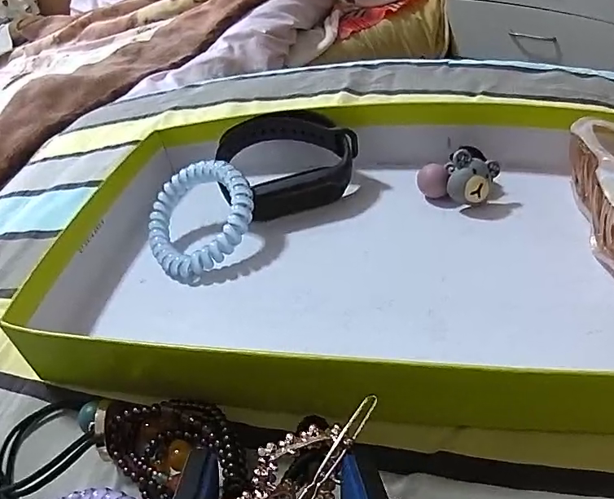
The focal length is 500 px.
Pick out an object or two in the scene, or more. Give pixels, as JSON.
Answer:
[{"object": "rumpled brown blanket", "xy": [84, 62]}]

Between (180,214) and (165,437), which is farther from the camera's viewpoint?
(180,214)

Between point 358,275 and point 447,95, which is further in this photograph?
point 447,95

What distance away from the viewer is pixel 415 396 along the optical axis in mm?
126

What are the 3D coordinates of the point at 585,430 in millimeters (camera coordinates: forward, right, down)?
(121, 81, 48)

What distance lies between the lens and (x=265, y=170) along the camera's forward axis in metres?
0.266

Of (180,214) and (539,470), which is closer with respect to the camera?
(539,470)

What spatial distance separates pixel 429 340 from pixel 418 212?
0.071 meters

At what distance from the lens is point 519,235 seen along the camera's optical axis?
0.194 metres

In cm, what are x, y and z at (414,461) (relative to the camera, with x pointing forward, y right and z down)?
(13.1, 3.1, 5.9)

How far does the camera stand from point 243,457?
135mm

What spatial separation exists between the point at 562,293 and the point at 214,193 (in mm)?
175

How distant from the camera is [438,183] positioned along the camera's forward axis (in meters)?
0.213

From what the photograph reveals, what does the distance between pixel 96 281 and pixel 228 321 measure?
7.5 centimetres

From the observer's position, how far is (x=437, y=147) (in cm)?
24.1

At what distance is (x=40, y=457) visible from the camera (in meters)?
0.152

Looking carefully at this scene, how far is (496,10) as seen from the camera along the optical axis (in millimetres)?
895
